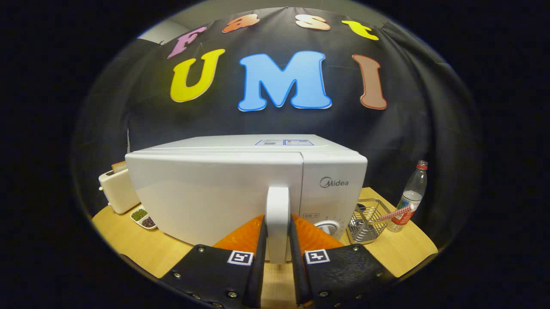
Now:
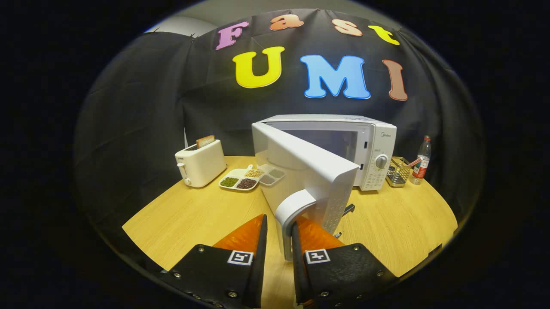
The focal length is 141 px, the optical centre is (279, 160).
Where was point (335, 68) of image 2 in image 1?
[282, 68]
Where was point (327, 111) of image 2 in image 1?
[267, 130]
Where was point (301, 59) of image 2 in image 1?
[241, 61]
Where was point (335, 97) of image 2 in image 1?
[279, 109]
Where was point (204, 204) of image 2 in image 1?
[121, 235]
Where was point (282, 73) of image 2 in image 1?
[214, 81]
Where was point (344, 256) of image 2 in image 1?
on the gripper
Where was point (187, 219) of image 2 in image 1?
out of view
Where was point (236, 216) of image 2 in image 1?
out of view
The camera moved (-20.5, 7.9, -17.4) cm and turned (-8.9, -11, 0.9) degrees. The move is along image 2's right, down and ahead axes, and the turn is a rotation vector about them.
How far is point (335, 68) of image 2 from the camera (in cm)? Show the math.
In image 1: (282, 68)
Lens distortion: too large to triangulate
Depth ~ 52.0 cm
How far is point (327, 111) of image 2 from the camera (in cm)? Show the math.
In image 1: (267, 130)
Lens distortion: too large to triangulate
Depth ~ 64.5 cm
